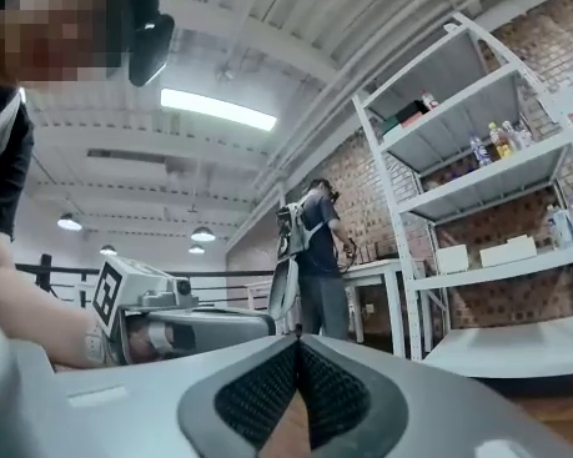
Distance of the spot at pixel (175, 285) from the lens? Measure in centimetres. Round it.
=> 20cm.
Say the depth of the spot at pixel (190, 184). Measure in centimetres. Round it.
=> 381cm.
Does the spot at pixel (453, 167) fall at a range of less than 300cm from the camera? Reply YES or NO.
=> YES.
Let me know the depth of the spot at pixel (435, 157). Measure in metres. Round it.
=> 1.14m.
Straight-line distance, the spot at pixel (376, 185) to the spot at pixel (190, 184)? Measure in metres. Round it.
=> 3.59m.
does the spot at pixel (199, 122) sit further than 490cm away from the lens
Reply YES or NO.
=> NO.
